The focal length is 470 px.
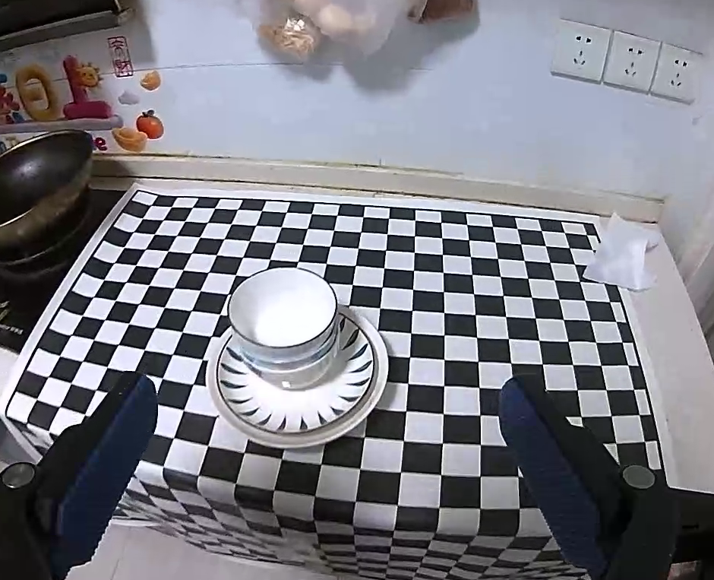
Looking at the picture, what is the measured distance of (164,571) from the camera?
1.026m

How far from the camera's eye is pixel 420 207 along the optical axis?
80.4cm

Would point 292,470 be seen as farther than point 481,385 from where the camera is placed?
No

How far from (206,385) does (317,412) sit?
0.527 ft

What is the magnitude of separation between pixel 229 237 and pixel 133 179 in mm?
305

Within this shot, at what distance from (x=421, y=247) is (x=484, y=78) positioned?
28.6 cm

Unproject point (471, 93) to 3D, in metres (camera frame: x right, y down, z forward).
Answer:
(0.183, -0.303, 0.673)

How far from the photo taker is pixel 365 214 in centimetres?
79.0

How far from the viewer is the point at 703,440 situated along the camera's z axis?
506 mm

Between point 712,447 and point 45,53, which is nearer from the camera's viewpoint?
point 712,447

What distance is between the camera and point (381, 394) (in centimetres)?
57.7

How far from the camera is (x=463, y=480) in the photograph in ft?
1.651

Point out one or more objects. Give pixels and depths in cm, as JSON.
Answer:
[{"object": "checkered cloth", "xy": [467, 296], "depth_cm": 67.8}, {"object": "black wok", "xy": [23, 182], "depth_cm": 72.7}, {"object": "tissue", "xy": [627, 258], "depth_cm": 70.7}]

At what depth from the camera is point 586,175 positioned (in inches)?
29.81

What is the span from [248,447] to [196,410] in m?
0.086

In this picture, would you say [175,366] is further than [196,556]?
No

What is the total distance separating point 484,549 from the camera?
492 millimetres

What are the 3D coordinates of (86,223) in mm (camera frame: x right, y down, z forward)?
(-504, -116, 764)
